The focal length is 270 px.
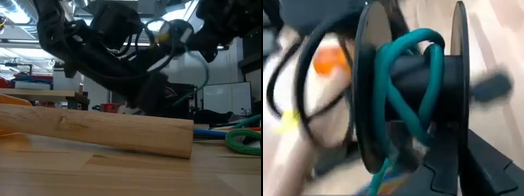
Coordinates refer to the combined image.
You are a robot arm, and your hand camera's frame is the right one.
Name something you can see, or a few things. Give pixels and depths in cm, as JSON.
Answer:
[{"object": "black spool", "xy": [408, 86], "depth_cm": 11.1}]

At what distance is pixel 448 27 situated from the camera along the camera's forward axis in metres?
0.442

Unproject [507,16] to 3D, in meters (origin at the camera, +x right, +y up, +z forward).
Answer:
(0.184, 0.131, 0.407)

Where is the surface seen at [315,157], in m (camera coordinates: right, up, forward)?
(-0.094, -0.074, 0.342)

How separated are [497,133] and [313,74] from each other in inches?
13.07

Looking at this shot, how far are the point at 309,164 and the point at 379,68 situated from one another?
10.36 inches

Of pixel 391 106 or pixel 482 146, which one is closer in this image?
pixel 482 146

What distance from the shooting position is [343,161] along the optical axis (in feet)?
1.082

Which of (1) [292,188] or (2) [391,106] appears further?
(1) [292,188]

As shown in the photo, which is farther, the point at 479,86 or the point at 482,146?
the point at 479,86

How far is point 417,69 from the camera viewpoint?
0.111m

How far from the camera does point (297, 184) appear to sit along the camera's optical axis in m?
0.322

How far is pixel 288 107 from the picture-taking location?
44.5cm

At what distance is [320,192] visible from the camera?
12.50 inches

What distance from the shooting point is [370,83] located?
108 millimetres

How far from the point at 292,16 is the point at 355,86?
0.352 feet

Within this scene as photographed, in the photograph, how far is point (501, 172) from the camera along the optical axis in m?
0.065

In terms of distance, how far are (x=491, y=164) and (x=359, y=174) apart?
0.261 meters
